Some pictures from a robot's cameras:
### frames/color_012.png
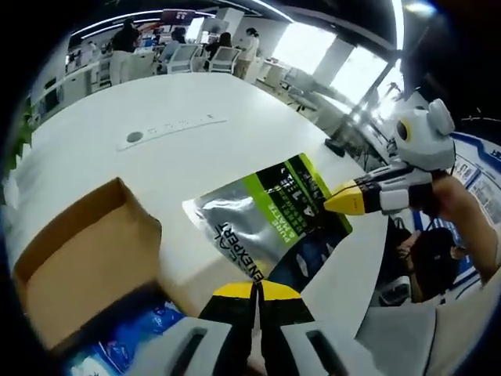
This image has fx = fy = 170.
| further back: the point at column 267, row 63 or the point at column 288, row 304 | the point at column 267, row 63 |
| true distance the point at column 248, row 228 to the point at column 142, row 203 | 184 millimetres |
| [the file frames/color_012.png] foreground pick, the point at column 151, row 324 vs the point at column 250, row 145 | the point at column 151, row 324 |
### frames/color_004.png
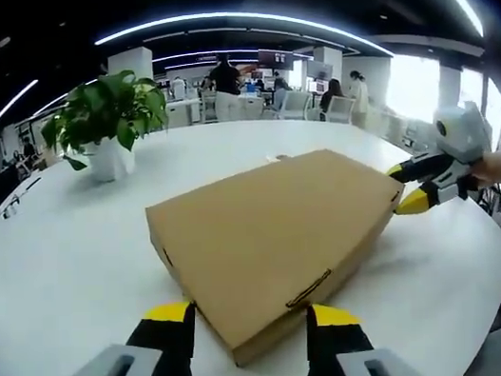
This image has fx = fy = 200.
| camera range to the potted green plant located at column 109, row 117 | 359 millimetres |
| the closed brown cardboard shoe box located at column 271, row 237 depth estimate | 136 millimetres |
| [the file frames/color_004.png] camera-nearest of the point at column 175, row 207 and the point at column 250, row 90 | the point at column 175, row 207 |
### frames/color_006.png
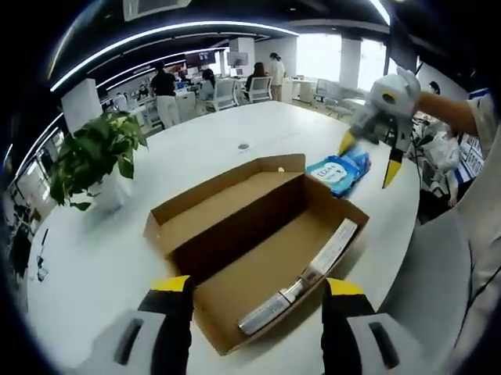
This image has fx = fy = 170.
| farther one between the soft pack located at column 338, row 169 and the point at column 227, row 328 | the soft pack located at column 338, row 169 |
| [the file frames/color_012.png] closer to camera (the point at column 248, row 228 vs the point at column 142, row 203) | the point at column 248, row 228 |
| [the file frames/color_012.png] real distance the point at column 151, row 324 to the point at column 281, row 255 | 139 millimetres |
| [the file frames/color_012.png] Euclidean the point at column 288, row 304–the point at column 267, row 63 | 4616 millimetres |
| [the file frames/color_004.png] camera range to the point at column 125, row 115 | 397 millimetres |
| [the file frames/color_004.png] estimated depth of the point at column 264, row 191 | 189 millimetres |
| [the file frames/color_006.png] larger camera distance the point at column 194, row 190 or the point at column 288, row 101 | the point at column 288, row 101 |
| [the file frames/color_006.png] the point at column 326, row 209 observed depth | 309 millimetres |
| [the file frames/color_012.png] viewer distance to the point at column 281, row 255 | 139 millimetres |
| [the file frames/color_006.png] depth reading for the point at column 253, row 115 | 839 millimetres |
